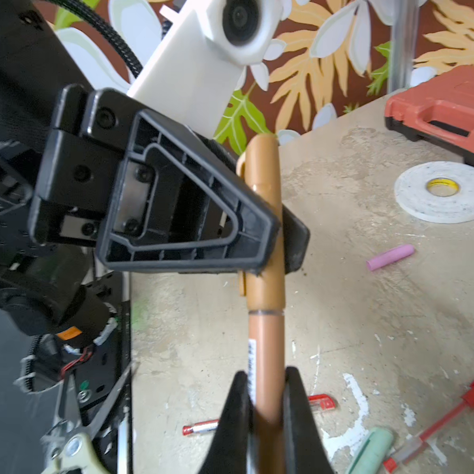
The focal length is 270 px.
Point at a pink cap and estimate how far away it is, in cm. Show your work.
Location: (403, 251)
Edge pixels: (368, 266), (413, 246)
Apparent size = √((413 − 368)² + (266 − 246)²) = 49 px
True size ≈ 6.1 cm
Distance = focal length × true size / apparent size = 270 × 6.1 / 49 = 33.6 cm
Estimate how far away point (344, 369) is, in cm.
26.3
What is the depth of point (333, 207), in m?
0.42
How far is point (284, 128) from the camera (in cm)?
64.4
